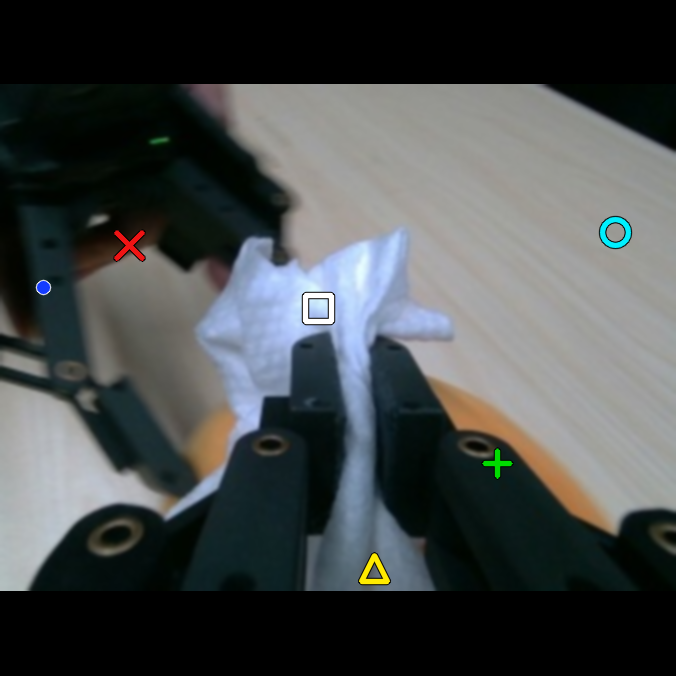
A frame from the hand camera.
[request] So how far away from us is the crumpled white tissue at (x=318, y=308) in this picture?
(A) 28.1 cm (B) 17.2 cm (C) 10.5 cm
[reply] (C)
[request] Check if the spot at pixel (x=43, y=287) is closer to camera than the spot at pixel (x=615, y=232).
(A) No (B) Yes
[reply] (B)
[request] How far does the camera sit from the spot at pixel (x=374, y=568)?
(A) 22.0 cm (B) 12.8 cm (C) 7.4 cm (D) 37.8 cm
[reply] (C)
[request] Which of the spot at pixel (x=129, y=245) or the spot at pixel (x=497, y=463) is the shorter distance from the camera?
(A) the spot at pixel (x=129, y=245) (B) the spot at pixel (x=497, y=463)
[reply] (B)
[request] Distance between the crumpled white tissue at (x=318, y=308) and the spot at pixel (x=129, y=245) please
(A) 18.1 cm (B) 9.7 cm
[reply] (B)
